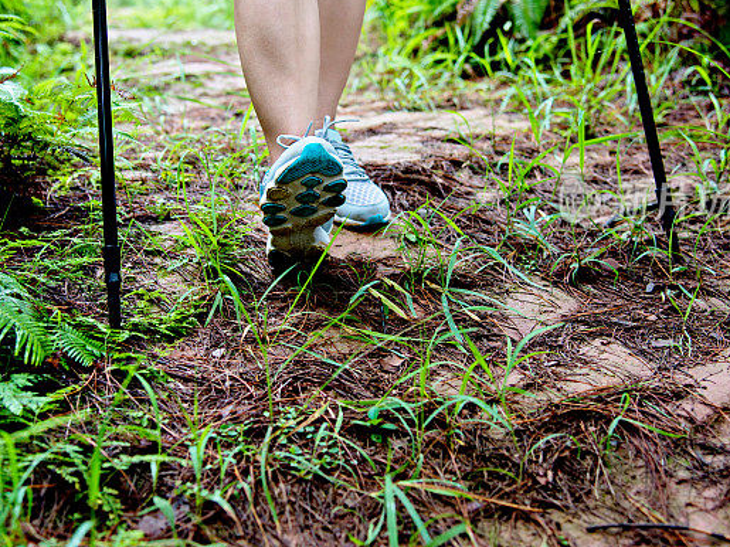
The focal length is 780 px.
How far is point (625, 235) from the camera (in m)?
1.629
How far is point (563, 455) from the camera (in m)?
1.063
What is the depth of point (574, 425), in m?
1.114
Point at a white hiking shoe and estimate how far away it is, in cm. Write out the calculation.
Location: (301, 200)
Edge pixels: (285, 267), (313, 136)
Span in pixels = √((313 - 285)² + (267 - 136)²) = 134 px
True span ≈ 22.2 cm
Depth = focal length · true span / span in pixels = 780 · 22.2 / 134 = 129.2 cm
